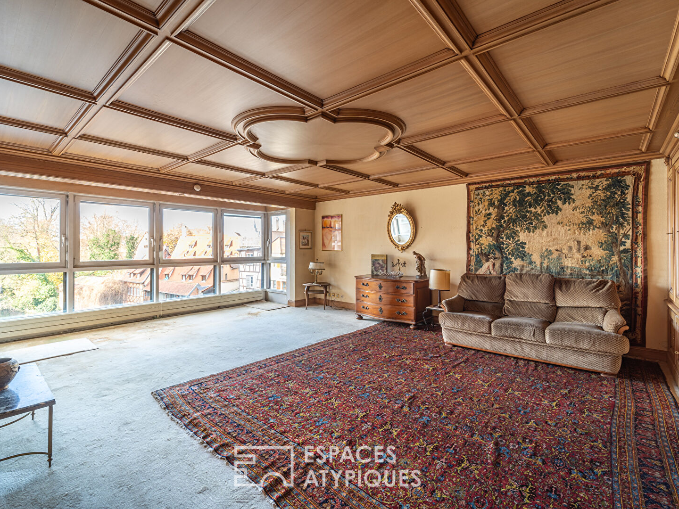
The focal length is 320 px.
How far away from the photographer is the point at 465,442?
2218 millimetres

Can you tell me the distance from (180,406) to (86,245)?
4.04 metres

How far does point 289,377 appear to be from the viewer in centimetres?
328

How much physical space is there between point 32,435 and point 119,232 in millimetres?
4063

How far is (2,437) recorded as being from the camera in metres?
2.19

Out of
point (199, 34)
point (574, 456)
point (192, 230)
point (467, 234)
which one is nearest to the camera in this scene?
point (199, 34)

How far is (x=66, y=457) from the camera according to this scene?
6.50 feet

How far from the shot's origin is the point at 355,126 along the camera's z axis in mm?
2959

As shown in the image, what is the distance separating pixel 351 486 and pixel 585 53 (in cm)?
287

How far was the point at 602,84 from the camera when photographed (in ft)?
7.77

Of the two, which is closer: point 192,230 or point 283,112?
point 283,112

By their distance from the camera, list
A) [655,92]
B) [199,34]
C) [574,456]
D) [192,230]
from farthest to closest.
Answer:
[192,230], [655,92], [574,456], [199,34]

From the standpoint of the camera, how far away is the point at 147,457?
2005 mm

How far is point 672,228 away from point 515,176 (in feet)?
6.01

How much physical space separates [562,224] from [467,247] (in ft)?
4.28

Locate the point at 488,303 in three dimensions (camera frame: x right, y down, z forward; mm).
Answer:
(2136, 705, 4739)

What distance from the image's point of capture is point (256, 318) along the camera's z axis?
6.00m

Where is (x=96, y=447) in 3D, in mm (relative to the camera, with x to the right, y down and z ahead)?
(-1628, 1291, 2093)

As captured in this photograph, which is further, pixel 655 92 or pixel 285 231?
pixel 285 231

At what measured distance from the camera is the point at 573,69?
2.17m

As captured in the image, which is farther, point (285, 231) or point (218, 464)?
point (285, 231)

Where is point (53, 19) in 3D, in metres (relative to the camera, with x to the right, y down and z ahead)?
(-1.45, -1.19, 1.58)

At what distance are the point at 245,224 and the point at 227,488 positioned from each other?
633cm
